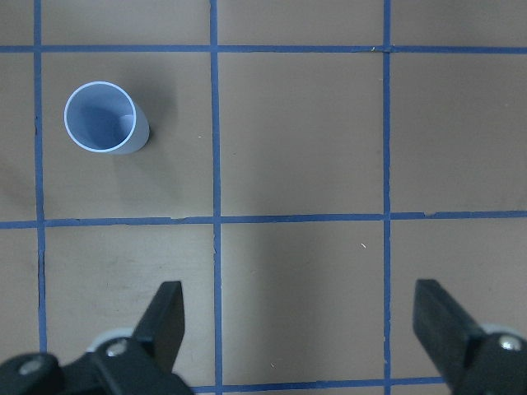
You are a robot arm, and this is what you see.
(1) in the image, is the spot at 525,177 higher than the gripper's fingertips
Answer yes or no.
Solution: Yes.
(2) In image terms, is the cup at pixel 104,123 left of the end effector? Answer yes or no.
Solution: Yes.
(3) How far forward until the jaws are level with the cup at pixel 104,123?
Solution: Around 0.363m.
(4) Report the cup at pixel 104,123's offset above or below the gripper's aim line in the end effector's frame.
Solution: Up 0.061m.
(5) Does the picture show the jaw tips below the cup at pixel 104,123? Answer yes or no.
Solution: Yes.
